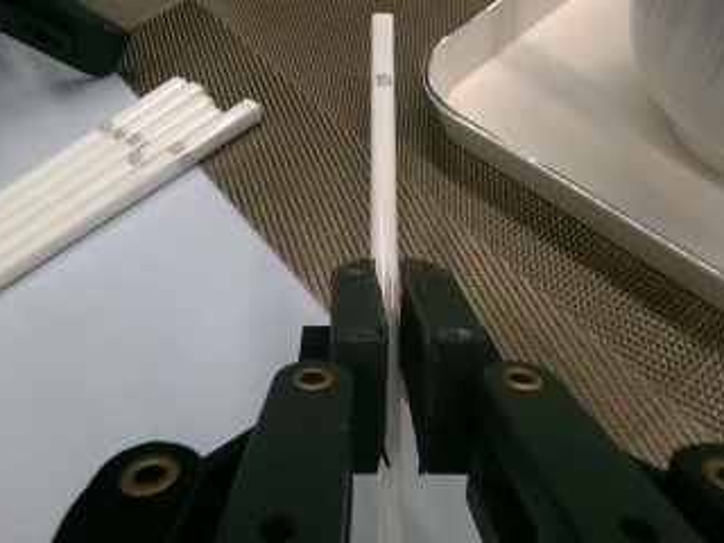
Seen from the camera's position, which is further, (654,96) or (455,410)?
(654,96)

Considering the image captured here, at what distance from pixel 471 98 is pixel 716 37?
79 mm

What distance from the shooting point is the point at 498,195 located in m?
0.158

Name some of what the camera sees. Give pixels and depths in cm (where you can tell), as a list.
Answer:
- pale blue table cover (130, 374): 13.4 cm
- white rectangular tray (593, 179)
- brown woven placemat (322, 179): 16.5 cm

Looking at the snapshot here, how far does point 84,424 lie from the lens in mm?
128

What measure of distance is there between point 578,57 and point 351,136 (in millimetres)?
91

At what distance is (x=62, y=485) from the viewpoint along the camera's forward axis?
4.73 inches

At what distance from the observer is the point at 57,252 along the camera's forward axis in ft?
0.508

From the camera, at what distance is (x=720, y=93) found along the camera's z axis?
115 mm

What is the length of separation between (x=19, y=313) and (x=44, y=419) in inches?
1.45

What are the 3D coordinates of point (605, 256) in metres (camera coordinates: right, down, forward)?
(0.071, -0.004, 0.145)

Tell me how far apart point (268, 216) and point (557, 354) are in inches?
3.74

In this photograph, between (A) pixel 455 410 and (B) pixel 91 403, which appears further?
(B) pixel 91 403

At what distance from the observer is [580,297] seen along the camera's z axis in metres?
0.139

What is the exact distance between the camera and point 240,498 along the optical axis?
49mm

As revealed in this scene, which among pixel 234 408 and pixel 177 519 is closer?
pixel 177 519

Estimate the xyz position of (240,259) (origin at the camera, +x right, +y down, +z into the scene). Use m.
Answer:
(-0.037, -0.004, 0.151)

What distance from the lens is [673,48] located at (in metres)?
0.120
